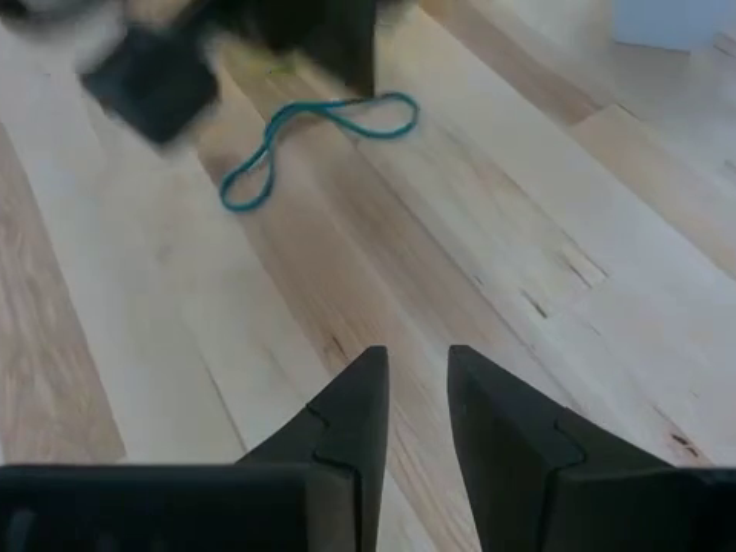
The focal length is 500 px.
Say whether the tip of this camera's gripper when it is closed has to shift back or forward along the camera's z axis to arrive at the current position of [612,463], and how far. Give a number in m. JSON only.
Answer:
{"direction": "back", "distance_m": 0.050}

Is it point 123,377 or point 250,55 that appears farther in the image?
point 250,55

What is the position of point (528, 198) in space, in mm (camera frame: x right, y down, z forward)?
(81, -39, 251)

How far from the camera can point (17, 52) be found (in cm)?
33.8

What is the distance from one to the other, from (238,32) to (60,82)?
0.20 meters

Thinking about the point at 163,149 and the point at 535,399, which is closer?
the point at 535,399

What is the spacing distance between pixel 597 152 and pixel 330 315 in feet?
0.54

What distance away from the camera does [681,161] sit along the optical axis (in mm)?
255

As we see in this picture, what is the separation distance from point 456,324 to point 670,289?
9.9 centimetres

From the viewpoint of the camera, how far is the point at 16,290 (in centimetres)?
24.7

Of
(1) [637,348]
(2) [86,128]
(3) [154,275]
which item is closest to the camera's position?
(1) [637,348]

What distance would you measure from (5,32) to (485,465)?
0.43 m

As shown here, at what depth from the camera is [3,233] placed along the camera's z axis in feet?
0.87

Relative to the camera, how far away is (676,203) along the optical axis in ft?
0.80

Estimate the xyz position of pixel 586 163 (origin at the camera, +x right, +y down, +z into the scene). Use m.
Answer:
(0.114, -0.059, 0.259)

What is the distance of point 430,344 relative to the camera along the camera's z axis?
21.8cm

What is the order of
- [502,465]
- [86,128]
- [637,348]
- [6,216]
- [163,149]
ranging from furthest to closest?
[86,128]
[6,216]
[637,348]
[163,149]
[502,465]

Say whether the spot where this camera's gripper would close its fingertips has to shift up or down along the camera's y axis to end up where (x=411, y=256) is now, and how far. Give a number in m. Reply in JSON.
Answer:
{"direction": "up", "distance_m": 0.029}

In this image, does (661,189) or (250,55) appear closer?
(661,189)

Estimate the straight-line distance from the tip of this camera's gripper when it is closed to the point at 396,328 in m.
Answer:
0.11

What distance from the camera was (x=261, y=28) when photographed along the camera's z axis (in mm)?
181

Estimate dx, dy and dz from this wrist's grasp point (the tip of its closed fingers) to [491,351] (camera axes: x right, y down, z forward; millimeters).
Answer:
(42, 13, 106)

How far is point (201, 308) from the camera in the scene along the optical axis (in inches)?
9.23

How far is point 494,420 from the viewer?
0.08 meters

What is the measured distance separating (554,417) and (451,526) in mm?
134

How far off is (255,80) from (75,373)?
195 millimetres

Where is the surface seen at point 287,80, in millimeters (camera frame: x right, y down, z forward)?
(-49, -119, 305)
